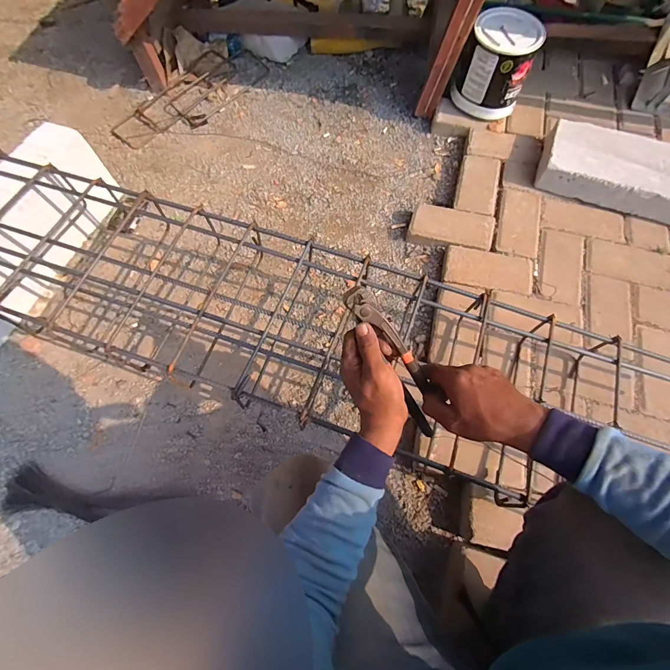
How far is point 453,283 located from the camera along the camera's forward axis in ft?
2.697

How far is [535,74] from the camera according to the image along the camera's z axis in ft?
3.566

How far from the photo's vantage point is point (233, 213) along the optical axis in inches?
38.28

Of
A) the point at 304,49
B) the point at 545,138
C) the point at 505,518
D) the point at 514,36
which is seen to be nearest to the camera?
the point at 505,518

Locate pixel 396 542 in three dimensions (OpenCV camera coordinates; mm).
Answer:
(120, 408, 672)

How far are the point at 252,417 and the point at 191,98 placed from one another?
1.080m

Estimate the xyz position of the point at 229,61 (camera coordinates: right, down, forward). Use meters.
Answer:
(-0.362, -0.940, 1.177)

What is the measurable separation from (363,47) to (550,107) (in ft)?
2.140

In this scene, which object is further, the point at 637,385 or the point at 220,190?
the point at 220,190

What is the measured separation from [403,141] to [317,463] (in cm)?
99.7

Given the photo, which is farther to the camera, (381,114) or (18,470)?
(381,114)

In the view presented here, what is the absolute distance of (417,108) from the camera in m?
1.048

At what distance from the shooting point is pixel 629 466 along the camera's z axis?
29.7 centimetres

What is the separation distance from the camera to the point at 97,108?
3.731 feet

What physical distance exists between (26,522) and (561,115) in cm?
167.5

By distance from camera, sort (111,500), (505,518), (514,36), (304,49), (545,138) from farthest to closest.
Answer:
(304,49) > (545,138) > (514,36) > (111,500) > (505,518)

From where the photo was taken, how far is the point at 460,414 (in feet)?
1.191

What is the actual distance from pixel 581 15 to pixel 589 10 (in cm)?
3.1

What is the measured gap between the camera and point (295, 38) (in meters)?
1.173

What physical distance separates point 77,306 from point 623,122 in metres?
1.629

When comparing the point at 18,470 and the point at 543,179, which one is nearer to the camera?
the point at 18,470

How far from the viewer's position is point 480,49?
0.865 m

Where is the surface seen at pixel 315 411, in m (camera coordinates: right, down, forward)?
(-0.044, 0.170, 0.764)
